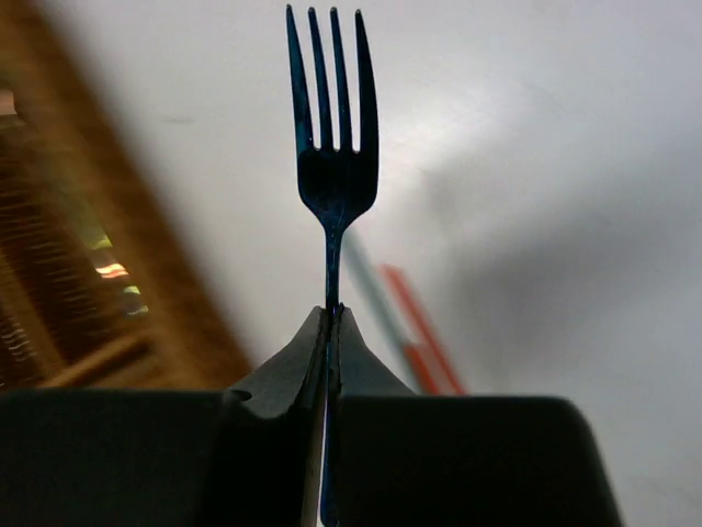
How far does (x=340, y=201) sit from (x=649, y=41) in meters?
0.196

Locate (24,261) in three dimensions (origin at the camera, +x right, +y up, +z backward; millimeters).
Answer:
(-237, 6, -308)

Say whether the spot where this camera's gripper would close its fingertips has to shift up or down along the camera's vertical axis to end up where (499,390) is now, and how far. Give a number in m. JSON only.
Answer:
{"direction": "down", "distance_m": 0.059}

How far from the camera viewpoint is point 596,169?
0.757ft

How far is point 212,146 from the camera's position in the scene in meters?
0.299

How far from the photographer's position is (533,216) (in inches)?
9.61

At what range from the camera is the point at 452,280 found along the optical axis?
265 millimetres

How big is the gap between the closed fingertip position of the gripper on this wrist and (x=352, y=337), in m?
0.038

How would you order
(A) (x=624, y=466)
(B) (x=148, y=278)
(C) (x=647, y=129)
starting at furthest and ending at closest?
(B) (x=148, y=278)
(A) (x=624, y=466)
(C) (x=647, y=129)

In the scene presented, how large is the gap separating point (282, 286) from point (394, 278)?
8.0 centimetres

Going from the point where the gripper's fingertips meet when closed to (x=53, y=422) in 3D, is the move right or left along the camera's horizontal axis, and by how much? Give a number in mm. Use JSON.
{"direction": "left", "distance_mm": 16}

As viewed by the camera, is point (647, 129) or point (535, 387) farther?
point (535, 387)

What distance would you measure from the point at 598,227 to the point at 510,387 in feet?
0.351

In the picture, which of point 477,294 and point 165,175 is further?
point 165,175

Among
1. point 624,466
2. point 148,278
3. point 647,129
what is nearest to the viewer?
point 647,129

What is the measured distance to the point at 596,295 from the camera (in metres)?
0.241

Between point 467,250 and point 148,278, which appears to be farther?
point 148,278

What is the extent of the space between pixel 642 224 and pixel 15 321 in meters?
0.427

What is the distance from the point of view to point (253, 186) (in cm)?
29.5

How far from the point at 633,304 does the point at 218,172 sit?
0.273 meters

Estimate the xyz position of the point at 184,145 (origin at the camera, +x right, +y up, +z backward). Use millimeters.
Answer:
(-119, 89, -306)

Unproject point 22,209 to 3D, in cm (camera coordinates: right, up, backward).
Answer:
(-23.6, 4.4, -30.4)

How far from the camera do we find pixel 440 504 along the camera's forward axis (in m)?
0.029

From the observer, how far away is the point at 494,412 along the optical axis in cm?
3.3

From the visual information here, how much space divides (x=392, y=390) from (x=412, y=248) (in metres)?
0.194

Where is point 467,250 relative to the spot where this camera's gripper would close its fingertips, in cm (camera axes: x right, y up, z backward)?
(7.6, 2.8, -10.9)

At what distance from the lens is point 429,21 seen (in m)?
0.243
